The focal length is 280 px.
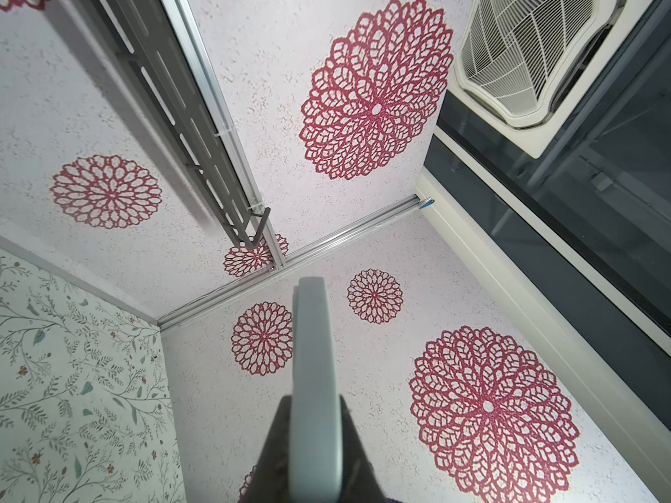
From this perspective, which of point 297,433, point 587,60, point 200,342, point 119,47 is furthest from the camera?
point 587,60

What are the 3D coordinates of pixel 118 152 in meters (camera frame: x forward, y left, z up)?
(0.452, 0.368, 0.157)

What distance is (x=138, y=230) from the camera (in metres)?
0.585

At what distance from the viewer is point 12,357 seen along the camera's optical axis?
1.202 ft

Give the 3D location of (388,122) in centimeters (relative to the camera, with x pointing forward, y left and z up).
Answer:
(69.9, -12.7, 29.6)

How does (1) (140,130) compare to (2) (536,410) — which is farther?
(2) (536,410)

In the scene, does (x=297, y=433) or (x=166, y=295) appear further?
(x=166, y=295)

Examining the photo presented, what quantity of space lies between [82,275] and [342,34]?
69.1 centimetres

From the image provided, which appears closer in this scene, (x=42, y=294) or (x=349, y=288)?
(x=42, y=294)

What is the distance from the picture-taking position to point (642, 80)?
1533 mm

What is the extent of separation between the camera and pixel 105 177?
47.2cm

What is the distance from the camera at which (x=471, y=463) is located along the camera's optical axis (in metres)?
0.701

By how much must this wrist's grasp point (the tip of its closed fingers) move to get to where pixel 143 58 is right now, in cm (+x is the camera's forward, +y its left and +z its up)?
(20.3, 20.8, 25.1)

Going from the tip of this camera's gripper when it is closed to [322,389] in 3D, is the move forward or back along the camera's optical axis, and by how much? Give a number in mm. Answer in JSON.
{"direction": "back", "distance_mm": 23}

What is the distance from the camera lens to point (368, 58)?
54.7 centimetres

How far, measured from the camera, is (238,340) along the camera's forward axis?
2.772 ft

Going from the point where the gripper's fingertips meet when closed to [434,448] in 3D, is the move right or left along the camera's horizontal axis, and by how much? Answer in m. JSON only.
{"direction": "right", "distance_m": 0.246}

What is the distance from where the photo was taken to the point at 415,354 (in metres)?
0.817

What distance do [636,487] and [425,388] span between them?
1.510 feet

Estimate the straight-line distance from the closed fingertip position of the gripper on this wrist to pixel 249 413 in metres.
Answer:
0.788

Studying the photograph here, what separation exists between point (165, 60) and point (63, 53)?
12.4 cm

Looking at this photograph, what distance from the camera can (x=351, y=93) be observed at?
585 millimetres

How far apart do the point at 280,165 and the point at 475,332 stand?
69.2cm

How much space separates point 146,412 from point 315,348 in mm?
732

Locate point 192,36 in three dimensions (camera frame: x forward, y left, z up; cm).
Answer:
(36.2, 19.1, 26.9)

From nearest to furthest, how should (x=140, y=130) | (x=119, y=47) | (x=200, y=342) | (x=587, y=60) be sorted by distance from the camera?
1. (x=119, y=47)
2. (x=140, y=130)
3. (x=200, y=342)
4. (x=587, y=60)

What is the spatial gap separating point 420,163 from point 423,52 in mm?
331
